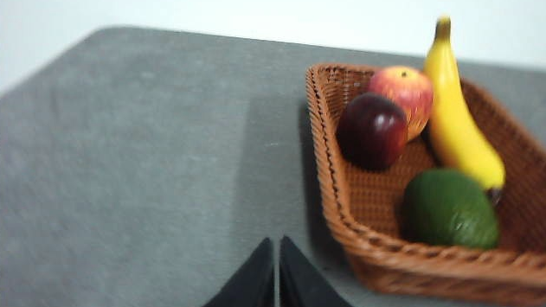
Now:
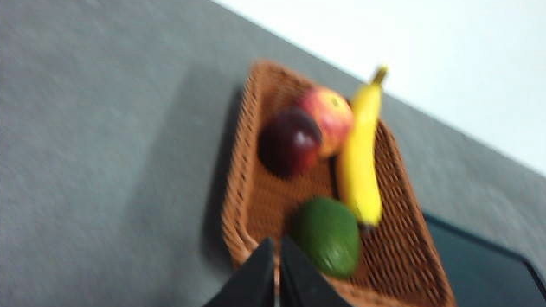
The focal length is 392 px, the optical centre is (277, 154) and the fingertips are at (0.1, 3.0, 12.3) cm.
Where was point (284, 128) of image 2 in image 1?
[360, 116]
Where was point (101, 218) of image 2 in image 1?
[209, 255]
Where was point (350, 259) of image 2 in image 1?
[490, 227]
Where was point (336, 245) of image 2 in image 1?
[466, 214]
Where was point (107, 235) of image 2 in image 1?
[219, 270]
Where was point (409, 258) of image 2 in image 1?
out of view
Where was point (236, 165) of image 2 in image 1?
[321, 162]
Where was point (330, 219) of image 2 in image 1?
[446, 188]
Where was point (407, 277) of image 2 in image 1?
out of view
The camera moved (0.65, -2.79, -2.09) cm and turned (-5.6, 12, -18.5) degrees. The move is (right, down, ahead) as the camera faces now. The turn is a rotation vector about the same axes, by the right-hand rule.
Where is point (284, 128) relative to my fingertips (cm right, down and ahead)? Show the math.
Same point in image 1: (360, 116)
Lens distortion: small
Without the rotation = (360, 116) rotated by (5.6, -12, 18.5) degrees = (292, 94)
Shift in y = 94 - 128 = -34 px
Pixels from centre = 94 - 154 = -60 px
Depth = (focal length * move down - pixels from centre * move ahead) / shift = (392 * (-2.79) - (-60) * (-2.09)) / (-34) = (-1093.68 - 125.4) / (-34) = -1219.08 / (-34) = 35.9 cm
Right of the camera = (x - centre x) * depth / focal length = (284 - 277) * 35.9 / 392 = 0.6 cm
Down from the camera = (y - centre y) * depth / focal length = (128 - 154) * 35.9 / 392 = -2.4 cm
Offset = (right, down, depth) - fingertips = (0.6, -2.4, 35.9) - (0.1, 3.0, 12.3) = (0.5, -5.4, 23.6) cm
Would closing now pinch that exact spot? no
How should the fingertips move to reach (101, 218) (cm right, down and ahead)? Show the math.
Same point in image 1: (209, 255)
Lens distortion: small
Without the rotation = (209, 255) rotated by (5.6, -12, 18.5) degrees = (99, 179)
Shift in y = 179 - 218 = -39 px
Pixels from centre = 179 - 154 = 25 px
Depth = (focal length * move down - pixels from centre * move ahead) / shift = (392 * (-2.79) - 25 * (-2.09)) / (-39) = (-1093.68 - (-52.25)) / (-39) = -1041.43 / (-39) = 26.7 cm
Right of the camera = (x - centre x) * depth / focal length = (101 - 277) * 26.7 / 392 = -12.0 cm
Down from the camera = (y - centre y) * depth / focal length = (218 - 154) * 26.7 / 392 = 4.4 cm
Offset = (right, down, depth) - fingertips = (-12.0, 4.4, 26.7) - (0.1, 3.0, 12.3) = (-12.1, 1.4, 14.4) cm
Would closing now pinch that exact spot? no
